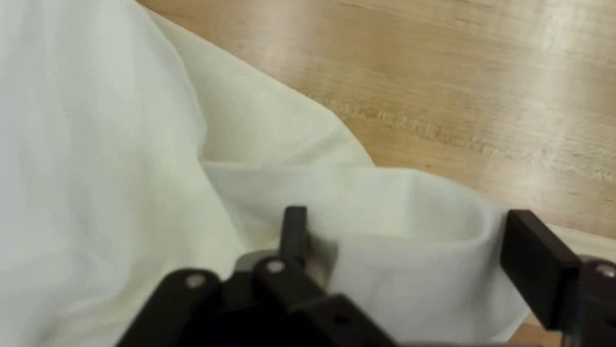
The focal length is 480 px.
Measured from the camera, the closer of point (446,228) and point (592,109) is point (446,228).
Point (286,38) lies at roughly 0.226 meters from the camera.
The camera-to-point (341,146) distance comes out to 0.226 meters.
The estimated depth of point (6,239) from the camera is 0.236 meters.
